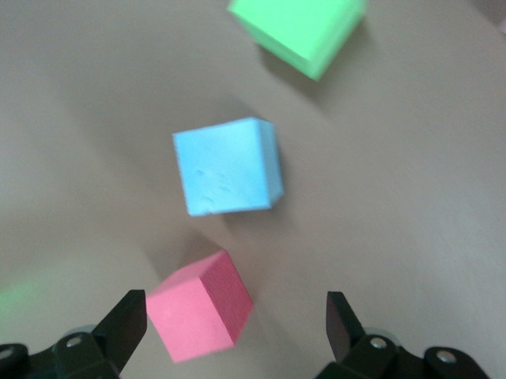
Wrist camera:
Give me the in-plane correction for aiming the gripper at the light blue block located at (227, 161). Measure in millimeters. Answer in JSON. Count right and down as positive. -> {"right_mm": -9, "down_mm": -79}
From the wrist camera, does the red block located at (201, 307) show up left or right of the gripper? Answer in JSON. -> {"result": "left"}
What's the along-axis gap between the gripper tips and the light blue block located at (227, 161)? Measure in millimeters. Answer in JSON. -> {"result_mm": 50}
